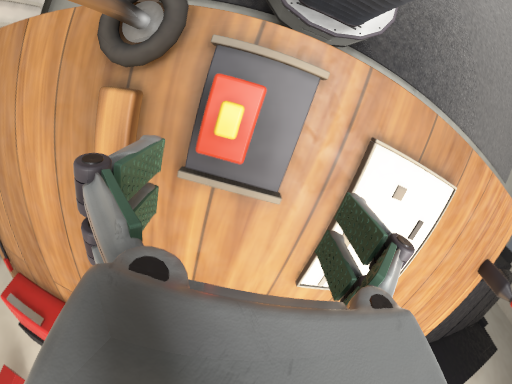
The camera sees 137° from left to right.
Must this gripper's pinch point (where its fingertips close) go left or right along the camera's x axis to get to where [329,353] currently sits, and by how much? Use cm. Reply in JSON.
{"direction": "right", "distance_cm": 1.7}

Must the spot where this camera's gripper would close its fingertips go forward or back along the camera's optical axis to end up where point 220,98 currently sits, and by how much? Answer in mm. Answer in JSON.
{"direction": "forward", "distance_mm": 51}

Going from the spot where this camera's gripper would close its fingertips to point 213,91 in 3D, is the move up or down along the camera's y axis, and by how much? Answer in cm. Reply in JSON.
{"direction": "up", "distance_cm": 9.7}

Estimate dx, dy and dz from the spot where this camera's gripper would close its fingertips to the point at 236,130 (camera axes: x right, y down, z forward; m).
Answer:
(-0.014, -0.062, 0.061)

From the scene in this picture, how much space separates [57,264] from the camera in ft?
1.149

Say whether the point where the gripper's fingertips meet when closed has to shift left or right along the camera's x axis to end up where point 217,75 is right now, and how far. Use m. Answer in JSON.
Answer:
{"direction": "left", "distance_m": 0.031}

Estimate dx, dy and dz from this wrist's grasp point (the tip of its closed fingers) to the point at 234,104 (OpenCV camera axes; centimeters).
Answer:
(-1.5, -8.4, 5.1)

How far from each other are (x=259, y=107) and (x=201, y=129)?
5.8 centimetres

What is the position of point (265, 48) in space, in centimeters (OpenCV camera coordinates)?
(1.0, -14.7, 18.6)

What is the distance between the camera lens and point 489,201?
30.8cm

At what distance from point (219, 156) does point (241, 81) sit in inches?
2.93

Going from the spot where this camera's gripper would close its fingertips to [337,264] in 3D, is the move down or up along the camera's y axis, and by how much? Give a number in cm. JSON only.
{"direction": "down", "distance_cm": 3.7}

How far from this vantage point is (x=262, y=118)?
0.746ft

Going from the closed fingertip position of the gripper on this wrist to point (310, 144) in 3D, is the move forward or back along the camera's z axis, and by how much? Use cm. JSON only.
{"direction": "forward", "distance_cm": 12.3}

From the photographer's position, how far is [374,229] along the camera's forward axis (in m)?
0.093

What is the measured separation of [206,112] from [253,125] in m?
0.046

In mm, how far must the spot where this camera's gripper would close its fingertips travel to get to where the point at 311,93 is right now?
158

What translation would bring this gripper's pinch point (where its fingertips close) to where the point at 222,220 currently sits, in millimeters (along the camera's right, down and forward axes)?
(-43, 33, 167)

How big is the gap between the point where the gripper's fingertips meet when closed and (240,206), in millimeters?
159

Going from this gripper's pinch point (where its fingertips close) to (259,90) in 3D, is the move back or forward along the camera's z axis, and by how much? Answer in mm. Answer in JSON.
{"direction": "forward", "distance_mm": 49}
